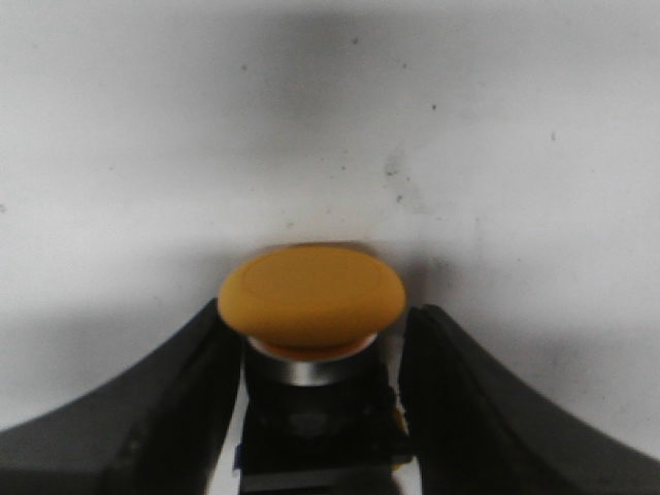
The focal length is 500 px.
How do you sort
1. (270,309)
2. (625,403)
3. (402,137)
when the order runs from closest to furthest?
(270,309) → (402,137) → (625,403)

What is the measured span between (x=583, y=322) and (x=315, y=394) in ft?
0.252

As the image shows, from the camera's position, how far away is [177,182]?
115mm

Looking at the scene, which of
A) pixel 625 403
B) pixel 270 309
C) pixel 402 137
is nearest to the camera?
pixel 270 309

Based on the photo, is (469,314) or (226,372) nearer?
(226,372)

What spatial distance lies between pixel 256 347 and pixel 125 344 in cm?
4.3

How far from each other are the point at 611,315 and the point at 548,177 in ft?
0.135

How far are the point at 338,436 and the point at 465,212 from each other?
0.059m

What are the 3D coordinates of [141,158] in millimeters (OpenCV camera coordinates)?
(-42, -15, 113)

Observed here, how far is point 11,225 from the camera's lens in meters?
0.114

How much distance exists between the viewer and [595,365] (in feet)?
0.441

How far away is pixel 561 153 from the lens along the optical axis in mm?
121

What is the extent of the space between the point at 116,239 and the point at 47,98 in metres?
0.033

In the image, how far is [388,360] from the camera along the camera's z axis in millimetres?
127

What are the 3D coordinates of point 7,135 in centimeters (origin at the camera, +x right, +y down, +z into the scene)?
(-7.0, -1.9, 11.0)

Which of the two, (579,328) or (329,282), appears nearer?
(329,282)

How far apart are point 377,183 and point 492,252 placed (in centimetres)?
3.4

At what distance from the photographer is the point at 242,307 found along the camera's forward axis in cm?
9.8

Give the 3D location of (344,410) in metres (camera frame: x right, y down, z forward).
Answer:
(0.003, 0.036, 0.099)

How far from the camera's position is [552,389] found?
135 mm

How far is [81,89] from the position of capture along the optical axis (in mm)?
109

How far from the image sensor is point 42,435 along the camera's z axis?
63 millimetres
